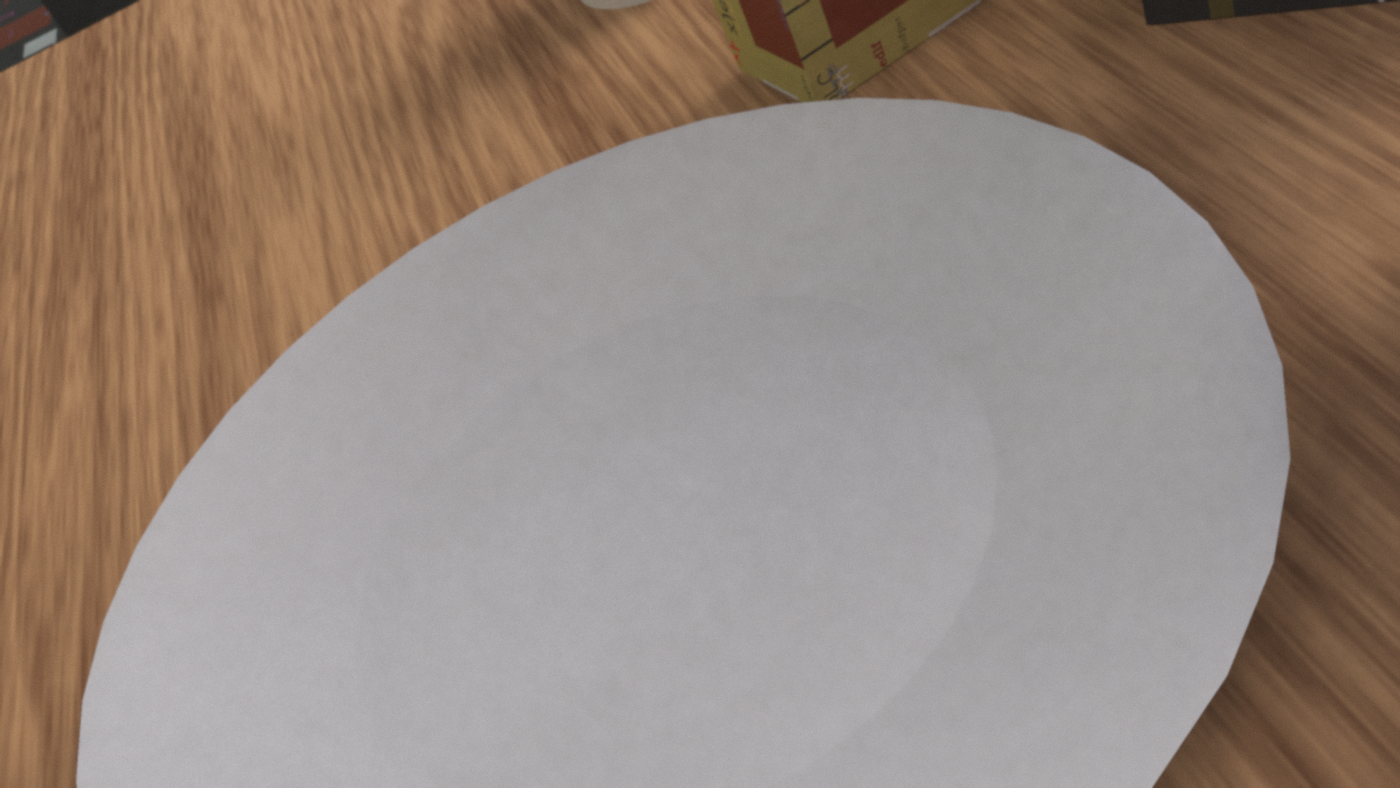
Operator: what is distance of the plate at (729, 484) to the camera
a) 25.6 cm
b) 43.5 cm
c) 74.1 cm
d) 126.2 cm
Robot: a
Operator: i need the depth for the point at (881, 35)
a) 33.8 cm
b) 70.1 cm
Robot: a
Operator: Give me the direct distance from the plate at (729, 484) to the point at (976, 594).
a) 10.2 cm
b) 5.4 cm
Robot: b
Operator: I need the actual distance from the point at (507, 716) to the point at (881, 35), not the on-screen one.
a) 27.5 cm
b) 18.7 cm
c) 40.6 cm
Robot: b
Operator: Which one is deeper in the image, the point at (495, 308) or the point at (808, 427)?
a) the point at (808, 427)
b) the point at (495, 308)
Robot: b
